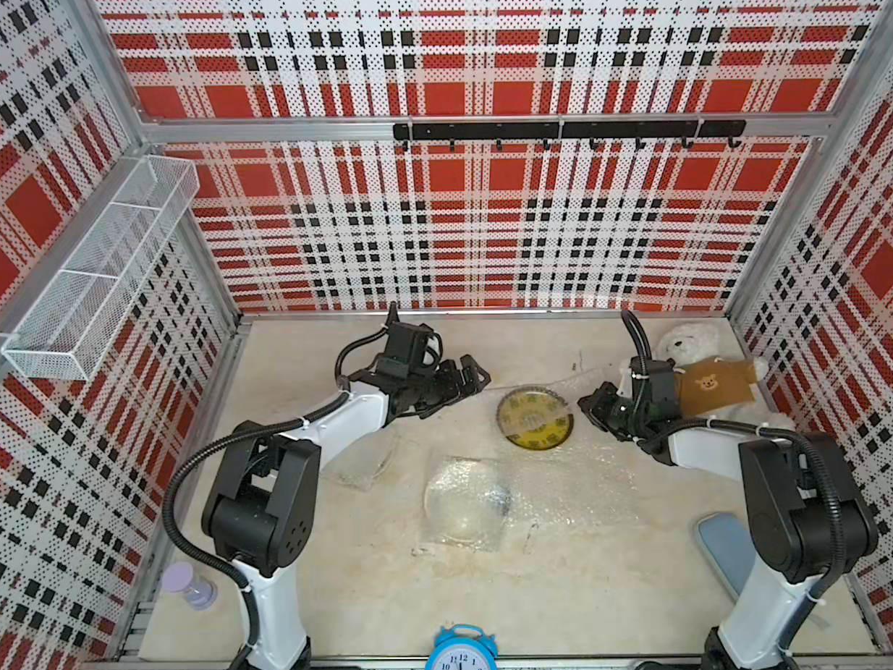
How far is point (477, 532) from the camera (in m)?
0.859
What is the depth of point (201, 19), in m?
0.797
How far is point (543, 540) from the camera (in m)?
0.899
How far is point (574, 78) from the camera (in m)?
0.870
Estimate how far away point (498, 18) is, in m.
0.799
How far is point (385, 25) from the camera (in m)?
0.807
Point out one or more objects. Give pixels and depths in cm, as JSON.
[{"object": "white wire mesh basket", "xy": [66, 335], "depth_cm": 69.4}, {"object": "blue alarm clock", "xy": [461, 666], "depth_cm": 75.0}, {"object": "black hook rail", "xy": [592, 132], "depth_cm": 90.4}]
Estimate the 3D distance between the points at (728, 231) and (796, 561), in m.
0.810
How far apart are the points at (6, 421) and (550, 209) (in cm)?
93.8
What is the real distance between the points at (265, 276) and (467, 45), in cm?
65.1
